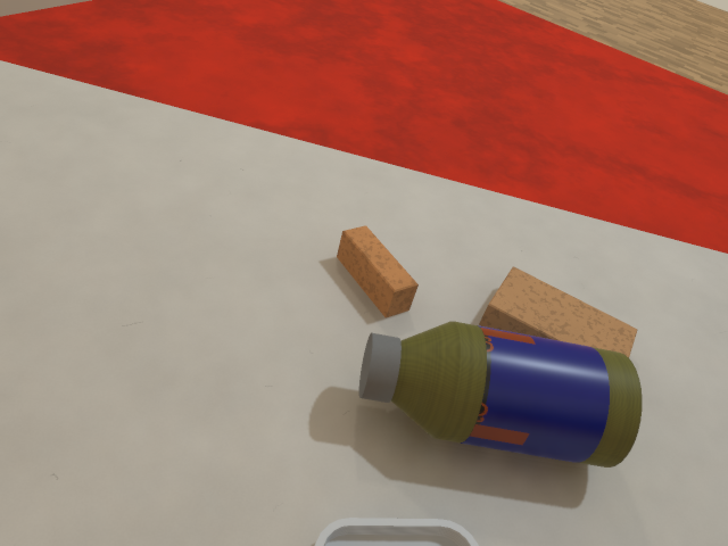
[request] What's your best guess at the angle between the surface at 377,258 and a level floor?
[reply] 1 deg
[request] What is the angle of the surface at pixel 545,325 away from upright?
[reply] 89 deg
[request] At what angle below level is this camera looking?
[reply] 40 deg
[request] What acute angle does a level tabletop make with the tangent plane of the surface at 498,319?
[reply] 90 deg
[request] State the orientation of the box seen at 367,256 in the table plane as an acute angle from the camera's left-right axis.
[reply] 57 deg
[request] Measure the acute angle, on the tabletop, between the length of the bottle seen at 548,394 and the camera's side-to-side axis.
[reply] 3 deg
